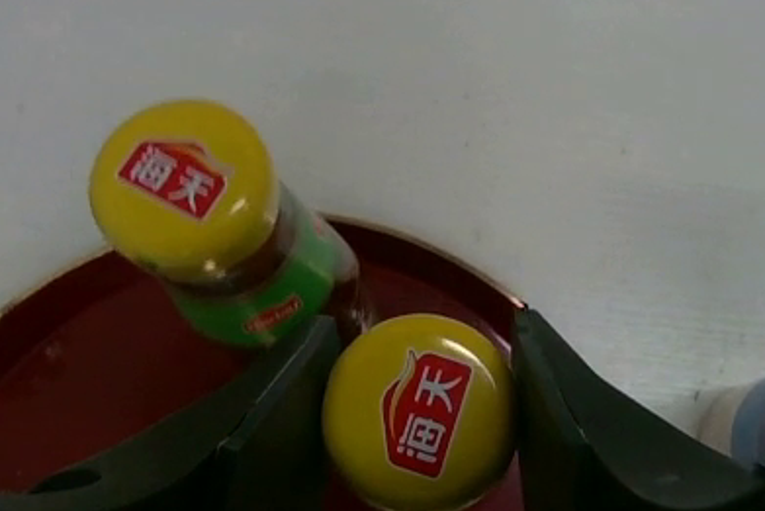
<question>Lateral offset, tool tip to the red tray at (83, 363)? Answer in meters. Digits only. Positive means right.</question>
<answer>-0.15</answer>
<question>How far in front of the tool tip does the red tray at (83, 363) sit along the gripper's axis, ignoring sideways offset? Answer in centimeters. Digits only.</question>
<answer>8</answer>
